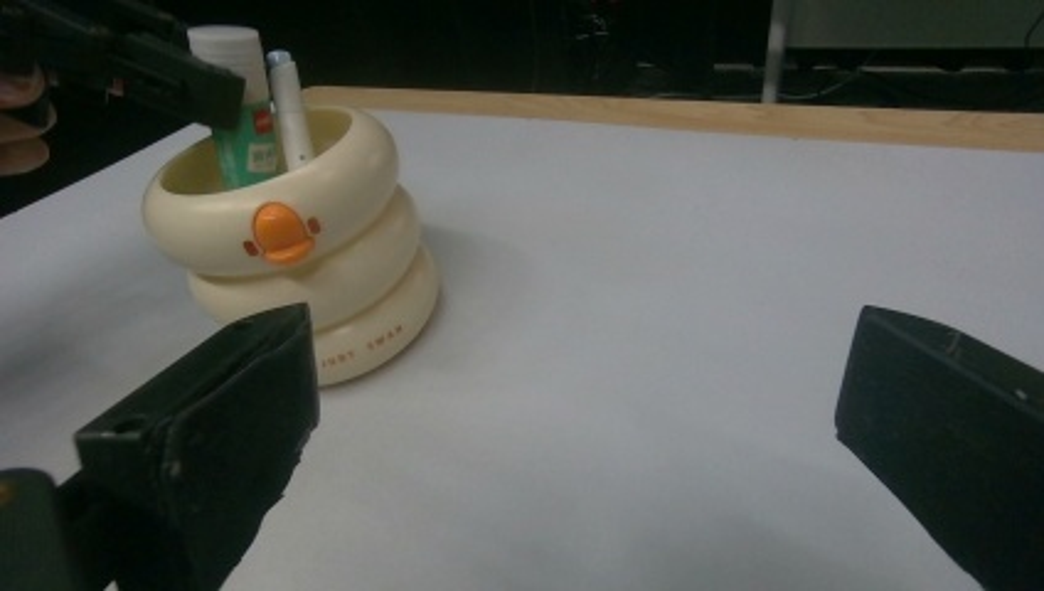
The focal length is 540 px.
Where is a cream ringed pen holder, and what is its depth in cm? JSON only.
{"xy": [306, 237], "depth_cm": 19.0}
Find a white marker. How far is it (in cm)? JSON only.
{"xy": [291, 89], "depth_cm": 22.2}
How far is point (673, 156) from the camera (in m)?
0.353
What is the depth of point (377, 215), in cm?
21.5
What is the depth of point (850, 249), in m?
0.256
